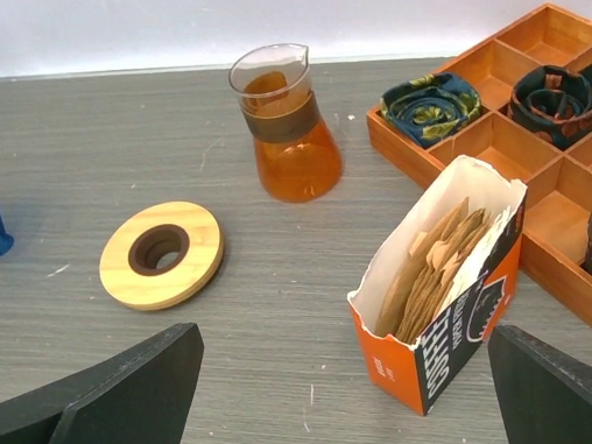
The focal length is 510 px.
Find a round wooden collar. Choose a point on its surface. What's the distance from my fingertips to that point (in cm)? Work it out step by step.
Where the fingertips would meet: at (341, 335), depth ≈ 14.9 cm
Round wooden collar: at (174, 227), depth ≈ 49.3 cm
Forward = object depth - fingertip depth = 49.3 - 14.9 = 34.4 cm
Right of the fingertips ≈ -17.1 cm
Down from the fingertips ≈ -6.4 cm
Total distance = √(forward² + right² + down²) = √(34.4² + (-17.1)² + (-6.4)²) = 38.9 cm
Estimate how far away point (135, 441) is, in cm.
10.7
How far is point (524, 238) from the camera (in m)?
0.403
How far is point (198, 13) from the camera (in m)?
0.645
